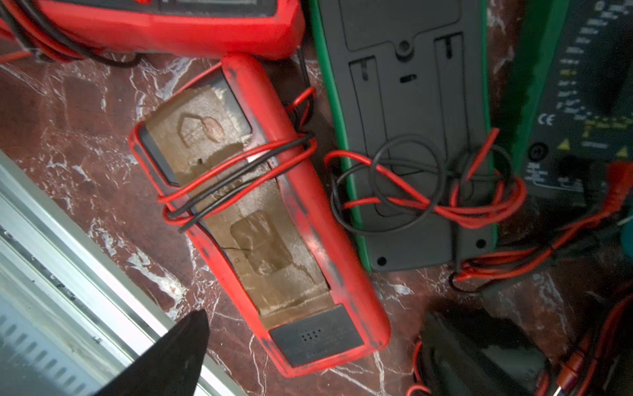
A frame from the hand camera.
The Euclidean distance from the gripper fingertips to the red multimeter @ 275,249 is 0.045 m.
